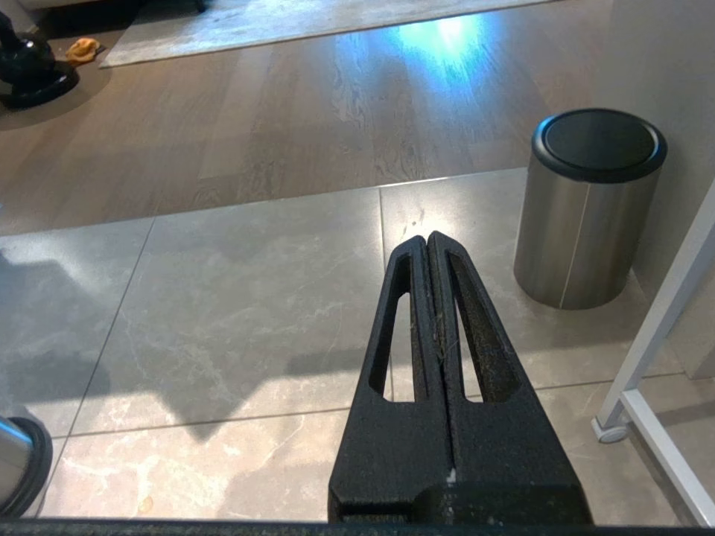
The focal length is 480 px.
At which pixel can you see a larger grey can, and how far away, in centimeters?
(591, 208), 71.5 centimeters

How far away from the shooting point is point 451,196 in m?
1.130

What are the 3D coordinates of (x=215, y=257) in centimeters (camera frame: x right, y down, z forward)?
(-32.4, -2.4, 113.0)

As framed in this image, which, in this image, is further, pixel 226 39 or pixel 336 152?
pixel 226 39

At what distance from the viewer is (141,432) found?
867 millimetres

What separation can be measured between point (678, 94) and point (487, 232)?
43.9cm

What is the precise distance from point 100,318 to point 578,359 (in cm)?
97.1

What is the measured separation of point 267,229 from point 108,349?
1.382 ft

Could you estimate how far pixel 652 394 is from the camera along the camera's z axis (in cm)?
74.2

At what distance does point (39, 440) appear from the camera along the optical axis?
869 mm

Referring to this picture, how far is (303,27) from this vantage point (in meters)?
1.917

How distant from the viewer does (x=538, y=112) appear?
1.300m

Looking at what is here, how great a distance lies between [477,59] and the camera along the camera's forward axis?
1.544 m

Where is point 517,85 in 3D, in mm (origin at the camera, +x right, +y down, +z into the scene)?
(484, -549, 1406)

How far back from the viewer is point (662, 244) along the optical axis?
31.00 inches

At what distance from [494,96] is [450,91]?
0.436 ft

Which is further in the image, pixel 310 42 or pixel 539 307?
pixel 310 42

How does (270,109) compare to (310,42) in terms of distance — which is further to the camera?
(310,42)
